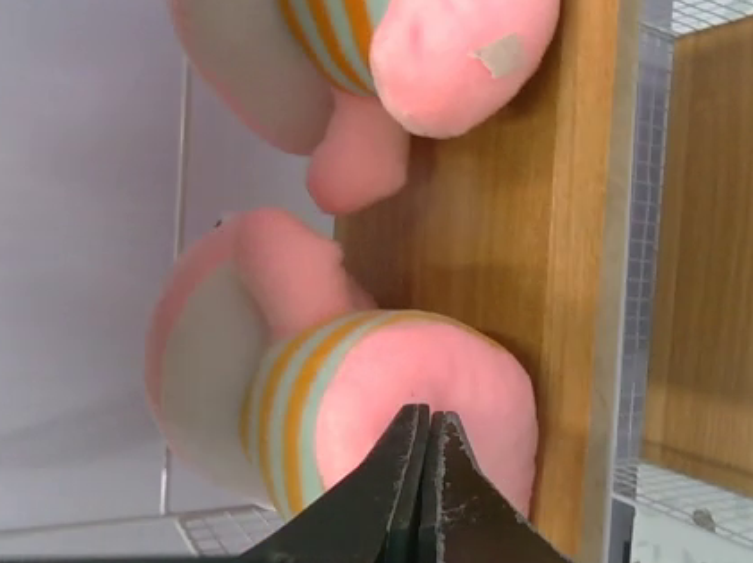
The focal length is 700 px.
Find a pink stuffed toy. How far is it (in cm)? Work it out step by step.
Position in the image: (278, 376)
Endpoints: (277, 506), (400, 311)
Size in the image = sqrt((400 - 277)^2 + (506 - 311)^2) = 231 px
True size ≈ 5.9 cm
Depth = focal length * true size / size in the image = 700 * 5.9 / 231 = 17.9 cm
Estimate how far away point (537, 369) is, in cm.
20.7
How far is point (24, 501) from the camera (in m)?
0.317
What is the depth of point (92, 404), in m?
0.328
